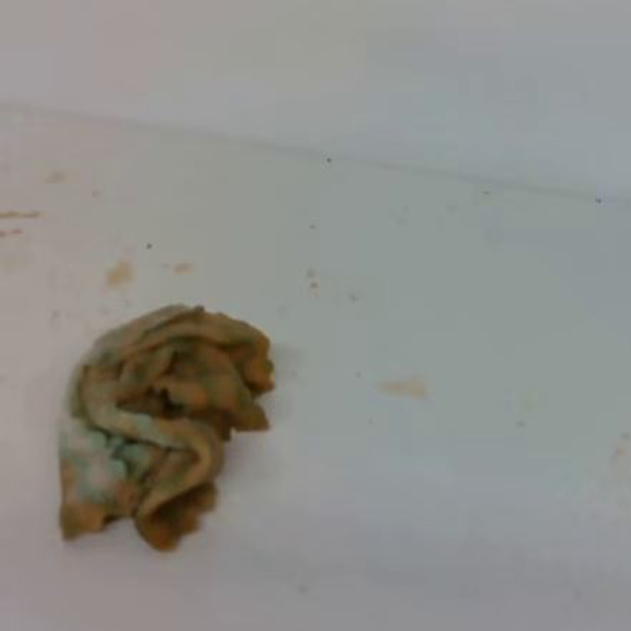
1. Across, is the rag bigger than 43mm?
Yes.
